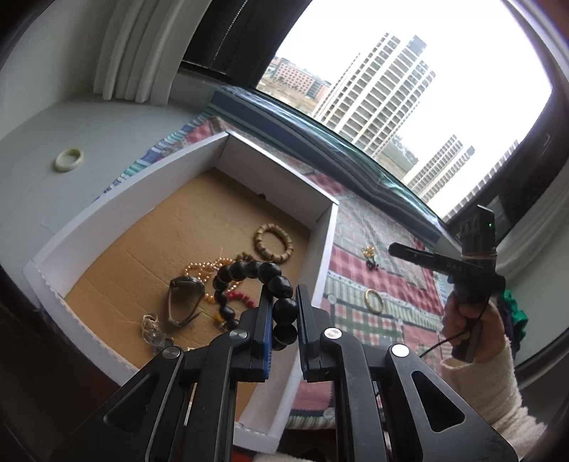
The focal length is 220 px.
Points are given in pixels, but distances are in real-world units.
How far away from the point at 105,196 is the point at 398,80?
99.0cm

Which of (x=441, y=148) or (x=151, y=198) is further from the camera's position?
(x=441, y=148)

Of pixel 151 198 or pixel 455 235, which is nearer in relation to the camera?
pixel 151 198

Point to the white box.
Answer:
(312, 256)

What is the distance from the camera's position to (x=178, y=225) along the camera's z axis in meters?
0.35

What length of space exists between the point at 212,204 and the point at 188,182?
0.247 feet

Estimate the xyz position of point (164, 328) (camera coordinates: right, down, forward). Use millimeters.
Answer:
(-157, 123, 242)

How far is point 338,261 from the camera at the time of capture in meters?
0.52

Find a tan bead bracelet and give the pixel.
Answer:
(273, 243)

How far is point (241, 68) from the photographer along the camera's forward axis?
0.66m

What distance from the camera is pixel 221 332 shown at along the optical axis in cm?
28.0

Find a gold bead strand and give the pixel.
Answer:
(205, 268)

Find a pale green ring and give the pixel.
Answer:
(69, 160)

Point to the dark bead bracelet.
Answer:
(274,288)

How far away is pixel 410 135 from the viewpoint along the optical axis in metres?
0.78

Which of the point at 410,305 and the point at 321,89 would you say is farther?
the point at 321,89

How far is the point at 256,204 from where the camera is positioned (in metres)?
0.49

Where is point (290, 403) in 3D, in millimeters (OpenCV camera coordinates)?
(8, 171, 176)

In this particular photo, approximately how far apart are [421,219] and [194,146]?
97.2cm

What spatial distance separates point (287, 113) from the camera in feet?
2.33

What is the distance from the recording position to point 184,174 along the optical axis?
378mm

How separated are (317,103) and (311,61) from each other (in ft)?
0.60
